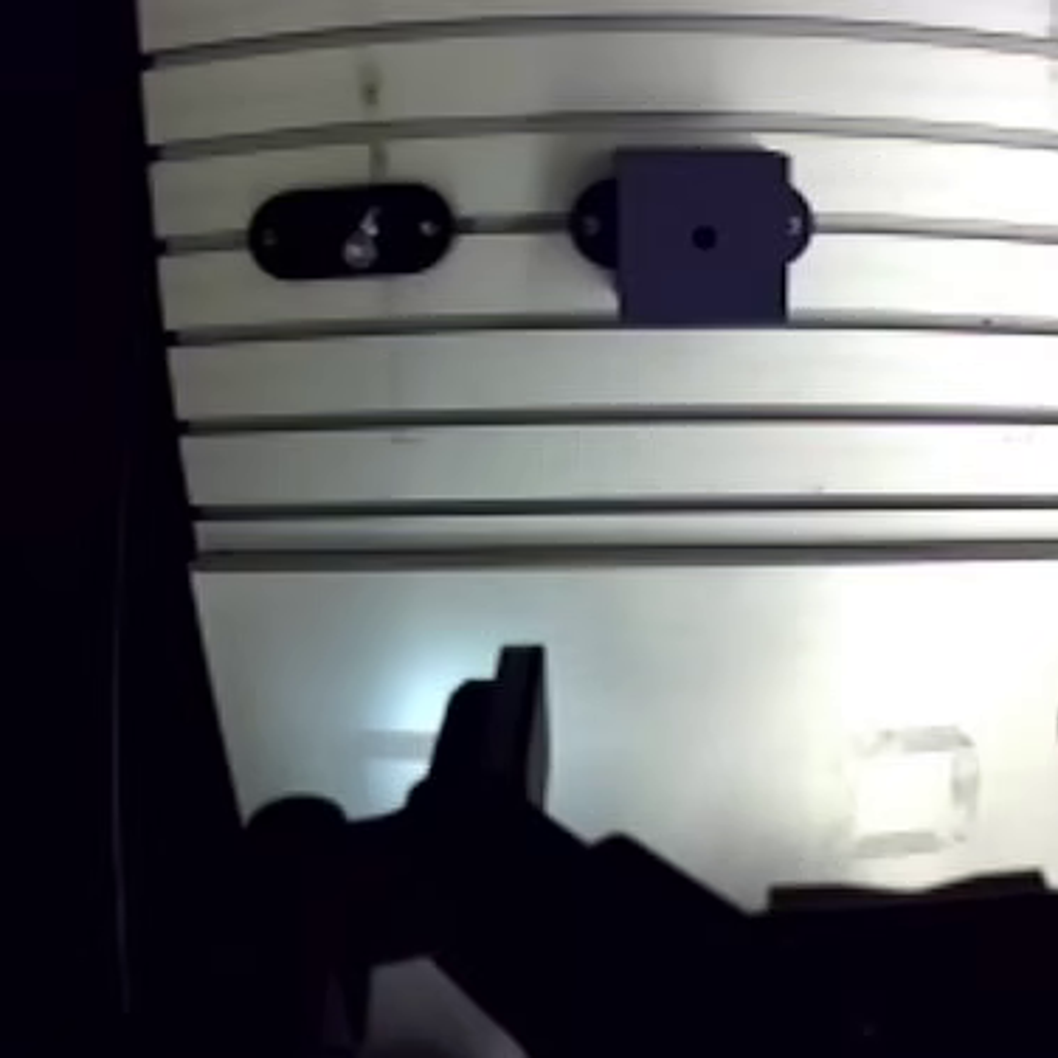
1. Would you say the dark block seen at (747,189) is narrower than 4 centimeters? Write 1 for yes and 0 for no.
0
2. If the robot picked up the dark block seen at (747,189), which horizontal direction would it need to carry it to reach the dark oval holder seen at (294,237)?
left
